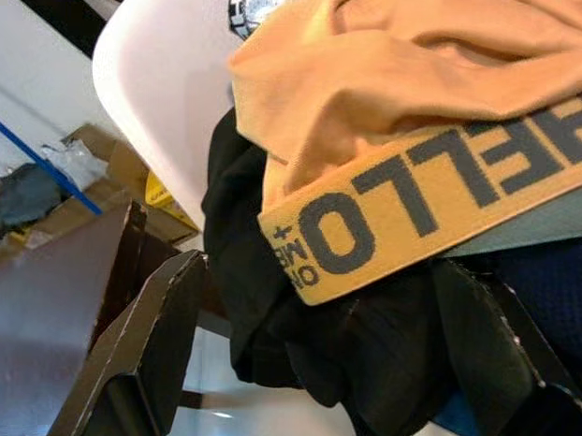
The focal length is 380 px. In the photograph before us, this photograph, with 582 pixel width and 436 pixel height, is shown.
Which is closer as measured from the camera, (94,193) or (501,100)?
(501,100)

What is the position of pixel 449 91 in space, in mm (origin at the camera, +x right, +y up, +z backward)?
(39, 32, -94)

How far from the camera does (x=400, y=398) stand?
0.113 meters

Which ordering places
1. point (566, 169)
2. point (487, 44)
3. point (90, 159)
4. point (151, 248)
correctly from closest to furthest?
point (566, 169) → point (487, 44) → point (151, 248) → point (90, 159)

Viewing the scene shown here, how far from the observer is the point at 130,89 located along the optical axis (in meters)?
0.293

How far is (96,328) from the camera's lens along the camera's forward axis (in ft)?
0.912

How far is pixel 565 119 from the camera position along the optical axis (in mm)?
89

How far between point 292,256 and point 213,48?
27.9 centimetres

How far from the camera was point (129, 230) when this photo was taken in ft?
1.073

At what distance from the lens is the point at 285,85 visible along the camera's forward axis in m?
0.113

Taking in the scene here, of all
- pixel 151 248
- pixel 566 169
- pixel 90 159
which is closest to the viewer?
pixel 566 169

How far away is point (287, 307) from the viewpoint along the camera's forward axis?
12.5cm

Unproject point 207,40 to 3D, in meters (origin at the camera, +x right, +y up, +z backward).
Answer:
(-0.072, 0.153, -0.326)

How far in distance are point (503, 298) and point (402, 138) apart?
0.146 feet

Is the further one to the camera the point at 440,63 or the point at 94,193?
the point at 94,193

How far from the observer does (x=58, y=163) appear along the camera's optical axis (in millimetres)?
1177

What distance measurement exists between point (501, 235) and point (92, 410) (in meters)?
0.089

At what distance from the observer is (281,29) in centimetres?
13.0

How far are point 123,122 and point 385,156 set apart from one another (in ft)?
0.809

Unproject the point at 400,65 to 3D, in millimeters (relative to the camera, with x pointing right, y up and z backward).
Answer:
(29, 40, -98)

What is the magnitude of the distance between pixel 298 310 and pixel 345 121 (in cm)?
6.0

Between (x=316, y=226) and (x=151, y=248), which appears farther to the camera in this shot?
(x=151, y=248)
